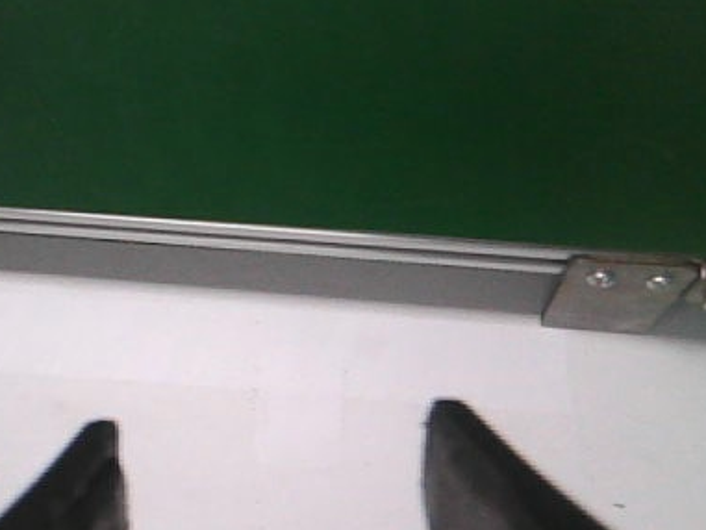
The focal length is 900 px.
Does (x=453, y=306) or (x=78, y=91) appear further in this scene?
(x=453, y=306)

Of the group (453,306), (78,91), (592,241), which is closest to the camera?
(592,241)

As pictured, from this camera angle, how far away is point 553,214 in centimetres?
26.2

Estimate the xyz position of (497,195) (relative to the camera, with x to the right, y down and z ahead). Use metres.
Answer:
(0.041, -0.020, 0.265)

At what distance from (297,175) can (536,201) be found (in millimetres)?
69

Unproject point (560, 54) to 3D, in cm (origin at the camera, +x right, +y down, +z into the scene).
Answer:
(6.2, -6.3, 27.8)

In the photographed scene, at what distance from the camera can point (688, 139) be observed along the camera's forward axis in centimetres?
26.8

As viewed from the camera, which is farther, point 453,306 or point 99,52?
point 453,306

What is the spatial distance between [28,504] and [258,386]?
9.11 inches

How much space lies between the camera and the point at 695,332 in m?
0.322

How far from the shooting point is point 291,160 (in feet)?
0.890

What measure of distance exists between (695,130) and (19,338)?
0.240 meters

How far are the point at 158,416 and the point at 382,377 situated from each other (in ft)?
0.266

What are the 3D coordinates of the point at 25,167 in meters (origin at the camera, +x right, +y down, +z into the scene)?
(-0.102, -0.030, 0.274)

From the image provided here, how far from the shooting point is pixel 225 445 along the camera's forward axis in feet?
1.040

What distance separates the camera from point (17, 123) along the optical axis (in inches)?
10.97

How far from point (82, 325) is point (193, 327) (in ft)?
0.138

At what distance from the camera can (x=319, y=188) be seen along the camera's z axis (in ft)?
0.880

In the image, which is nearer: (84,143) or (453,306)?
(84,143)

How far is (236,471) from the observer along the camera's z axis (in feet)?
1.031

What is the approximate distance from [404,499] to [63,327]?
13.8 cm

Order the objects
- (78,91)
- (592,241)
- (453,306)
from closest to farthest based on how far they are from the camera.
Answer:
(592,241)
(78,91)
(453,306)

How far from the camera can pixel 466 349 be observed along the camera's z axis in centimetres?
32.4
